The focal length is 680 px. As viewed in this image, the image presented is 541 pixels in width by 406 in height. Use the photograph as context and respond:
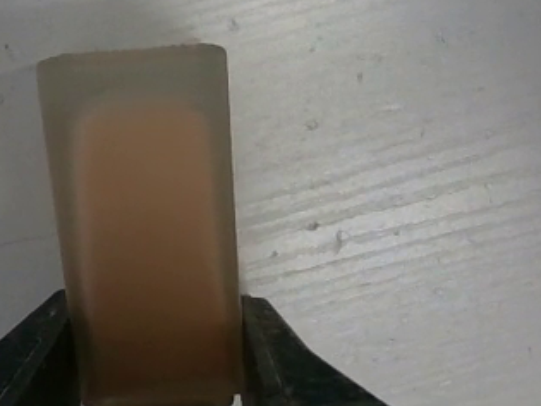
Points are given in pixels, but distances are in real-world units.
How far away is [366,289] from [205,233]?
5.7 cm

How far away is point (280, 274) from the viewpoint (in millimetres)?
158

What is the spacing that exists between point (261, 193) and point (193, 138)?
3.8cm

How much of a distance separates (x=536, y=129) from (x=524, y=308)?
0.04m

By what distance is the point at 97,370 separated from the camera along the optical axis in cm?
12.2

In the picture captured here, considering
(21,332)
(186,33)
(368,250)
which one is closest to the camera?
(21,332)

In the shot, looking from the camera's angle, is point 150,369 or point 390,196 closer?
point 150,369

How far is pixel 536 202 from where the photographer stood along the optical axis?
6.60 inches

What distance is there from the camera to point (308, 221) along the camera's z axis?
0.512 ft

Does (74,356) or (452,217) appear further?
(452,217)

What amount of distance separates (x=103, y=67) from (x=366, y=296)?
85mm

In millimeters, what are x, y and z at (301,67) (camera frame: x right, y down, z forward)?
(6, -29, 147)

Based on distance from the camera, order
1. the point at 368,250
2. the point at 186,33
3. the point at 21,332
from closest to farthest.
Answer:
the point at 21,332 < the point at 186,33 < the point at 368,250

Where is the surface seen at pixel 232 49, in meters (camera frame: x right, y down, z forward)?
(-0.008, -0.032, 0.143)

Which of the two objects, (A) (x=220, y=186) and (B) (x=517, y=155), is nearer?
(A) (x=220, y=186)

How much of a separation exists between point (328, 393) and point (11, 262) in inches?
3.33

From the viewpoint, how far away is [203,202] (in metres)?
0.12

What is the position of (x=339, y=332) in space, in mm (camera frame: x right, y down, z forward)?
(16, 31, 165)

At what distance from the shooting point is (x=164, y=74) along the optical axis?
115 millimetres

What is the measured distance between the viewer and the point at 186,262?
0.12 meters

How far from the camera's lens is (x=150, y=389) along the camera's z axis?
125 mm

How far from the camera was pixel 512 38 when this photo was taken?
6.15 inches

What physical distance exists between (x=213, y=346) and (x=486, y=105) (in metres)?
0.08
